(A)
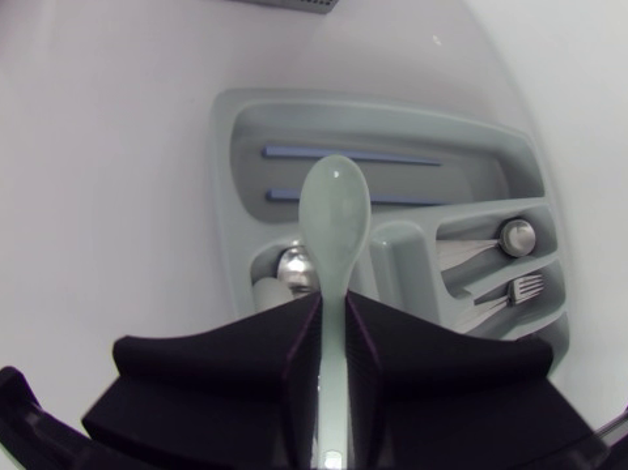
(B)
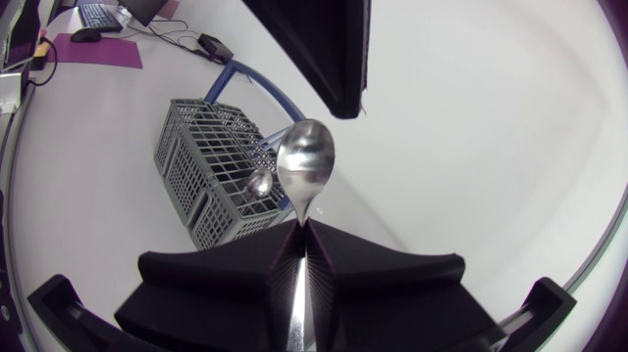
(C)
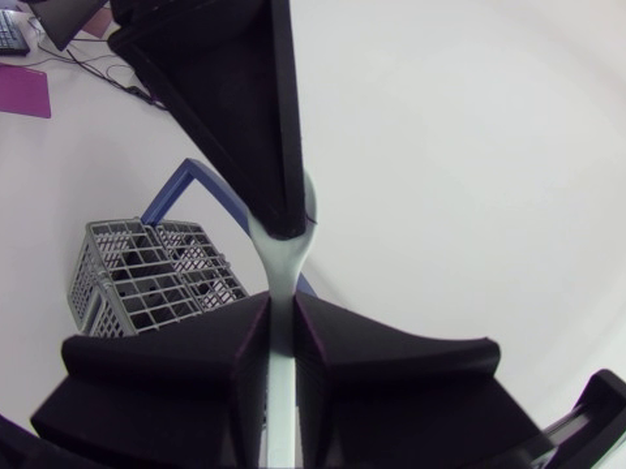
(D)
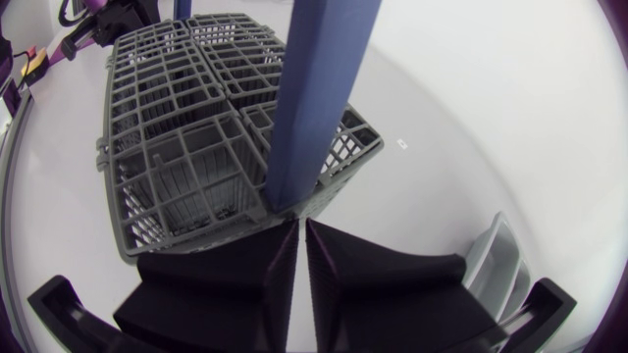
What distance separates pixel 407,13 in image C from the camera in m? The depth is 0.644 m.
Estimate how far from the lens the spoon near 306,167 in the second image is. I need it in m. Its depth is about 0.096 m.
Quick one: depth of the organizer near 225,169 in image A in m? 0.145 m, roughly.
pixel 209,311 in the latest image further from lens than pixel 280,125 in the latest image No
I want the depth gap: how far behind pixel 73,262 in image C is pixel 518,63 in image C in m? Pixel 518,63 in image C is 0.266 m farther back.
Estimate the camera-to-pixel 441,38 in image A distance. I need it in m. 0.359 m, roughly.
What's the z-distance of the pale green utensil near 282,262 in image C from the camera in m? 0.093 m.
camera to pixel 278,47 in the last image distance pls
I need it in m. 0.168 m.
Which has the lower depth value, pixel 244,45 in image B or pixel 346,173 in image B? Pixel 346,173 in image B.
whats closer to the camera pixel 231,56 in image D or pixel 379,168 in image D Looks like pixel 231,56 in image D.
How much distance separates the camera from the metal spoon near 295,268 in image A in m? Looks like 0.157 m.
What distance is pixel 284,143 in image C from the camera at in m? Somewhere near 0.082 m.
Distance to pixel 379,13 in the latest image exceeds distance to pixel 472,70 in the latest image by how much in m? Around 0.132 m deeper.
